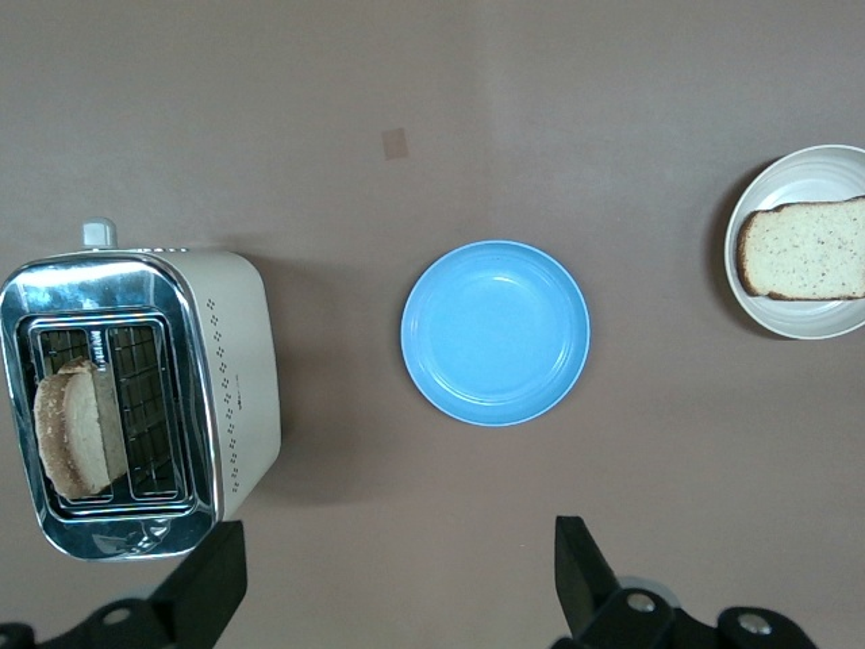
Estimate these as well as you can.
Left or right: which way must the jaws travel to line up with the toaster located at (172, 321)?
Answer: left
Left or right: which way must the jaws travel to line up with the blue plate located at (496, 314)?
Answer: right
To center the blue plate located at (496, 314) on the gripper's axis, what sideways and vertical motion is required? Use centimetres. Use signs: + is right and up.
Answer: (7.4, 4.4)
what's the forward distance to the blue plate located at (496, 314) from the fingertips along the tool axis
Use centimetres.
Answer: 40.7
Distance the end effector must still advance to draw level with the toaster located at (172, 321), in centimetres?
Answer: 23.4
